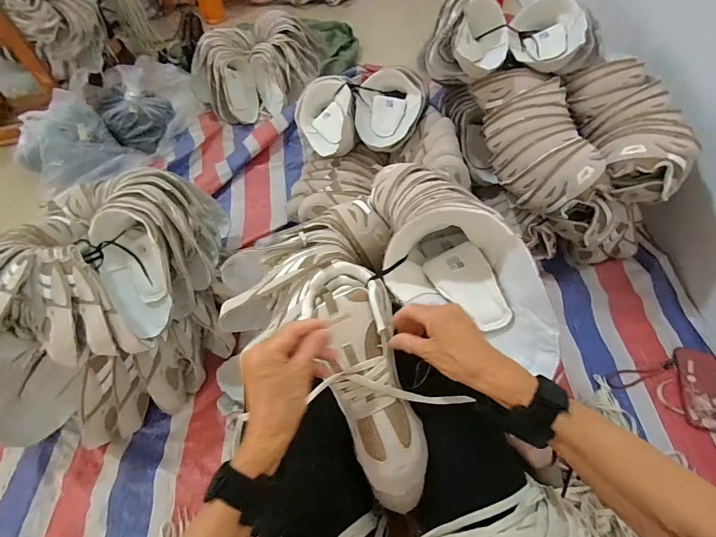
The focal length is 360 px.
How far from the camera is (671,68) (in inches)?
31.39

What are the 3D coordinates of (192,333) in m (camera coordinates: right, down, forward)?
(-0.345, 0.136, 0.746)

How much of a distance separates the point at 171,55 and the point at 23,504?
1496 millimetres

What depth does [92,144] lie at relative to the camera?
1014mm

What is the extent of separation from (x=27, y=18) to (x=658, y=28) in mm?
1639

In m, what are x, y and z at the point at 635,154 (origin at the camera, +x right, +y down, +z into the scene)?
(0.500, -0.206, 0.646)

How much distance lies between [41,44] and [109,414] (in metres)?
1.114

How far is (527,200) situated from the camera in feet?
2.321

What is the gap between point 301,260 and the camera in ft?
1.977

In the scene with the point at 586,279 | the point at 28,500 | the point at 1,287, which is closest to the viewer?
the point at 1,287

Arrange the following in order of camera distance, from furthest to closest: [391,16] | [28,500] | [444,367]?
1. [391,16]
2. [28,500]
3. [444,367]

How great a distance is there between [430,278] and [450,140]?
0.490m

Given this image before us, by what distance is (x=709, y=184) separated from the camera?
2.386 ft

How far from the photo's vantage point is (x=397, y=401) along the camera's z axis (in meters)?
0.393

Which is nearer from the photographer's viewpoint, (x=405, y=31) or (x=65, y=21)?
(x=65, y=21)

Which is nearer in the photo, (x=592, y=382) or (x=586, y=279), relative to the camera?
(x=592, y=382)

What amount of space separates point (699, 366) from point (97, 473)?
1.197 metres

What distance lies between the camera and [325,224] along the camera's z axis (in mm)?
646

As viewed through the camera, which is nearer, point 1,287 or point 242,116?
point 1,287

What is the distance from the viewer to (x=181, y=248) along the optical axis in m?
0.716

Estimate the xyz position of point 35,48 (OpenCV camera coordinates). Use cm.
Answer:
(-95.3, -65.0, 105.8)

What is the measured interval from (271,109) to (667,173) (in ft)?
3.605

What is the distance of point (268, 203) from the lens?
102.6cm
